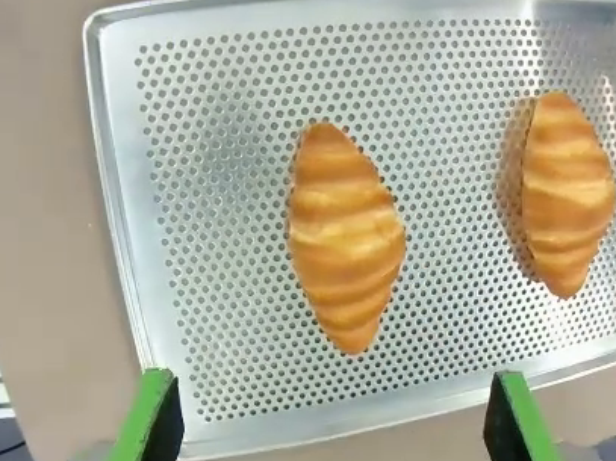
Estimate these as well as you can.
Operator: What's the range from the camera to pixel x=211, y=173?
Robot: About 33.1 centimetres.
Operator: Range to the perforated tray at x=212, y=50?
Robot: About 31.3 centimetres.
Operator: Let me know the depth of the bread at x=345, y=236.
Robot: About 30.6 centimetres.
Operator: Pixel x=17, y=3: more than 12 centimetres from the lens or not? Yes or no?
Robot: Yes.
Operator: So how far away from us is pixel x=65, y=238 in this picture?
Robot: About 32.9 centimetres.
